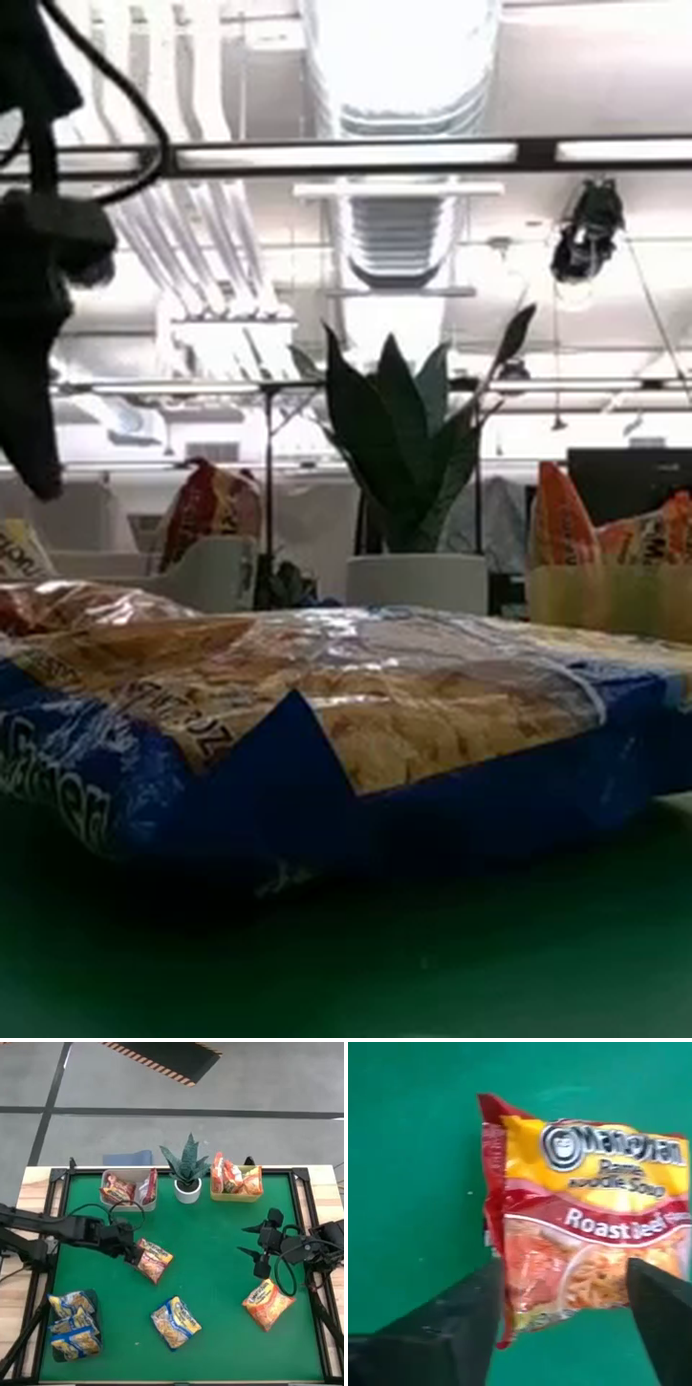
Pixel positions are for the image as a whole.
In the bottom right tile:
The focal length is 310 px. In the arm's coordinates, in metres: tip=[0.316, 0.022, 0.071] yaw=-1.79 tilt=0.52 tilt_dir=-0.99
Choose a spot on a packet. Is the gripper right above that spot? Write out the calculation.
Packet: pixel (588, 1223)
Where the gripper would land: (538, 1262)
Offset right in the picture ≈ 0.024 m
Offset up in the picture ≈ 0.017 m
Picture right, in the arm's axes = (cos(yaw), sin(yaw)) = (cos(-1.79), sin(-1.79)) = (-0.217, -0.976)
Picture up, in the arm's axes = (-sin(yaw), cos(yaw)) = (0.976, -0.217)
Move = offset right × picture right + offset up × picture up = 0.024 × (-0.217, -0.976) + 0.017 × (0.976, -0.217) = (0.011, -0.027) m
New position = tip + move = (0.316, 0.022) + (0.011, -0.027) = (0.327, -0.005) m
Length of the move = √(0.011² + (-0.027)²) = 0.029 m
Lined up (within 0.02 m)? 0.029 ≥ 0.02, so no
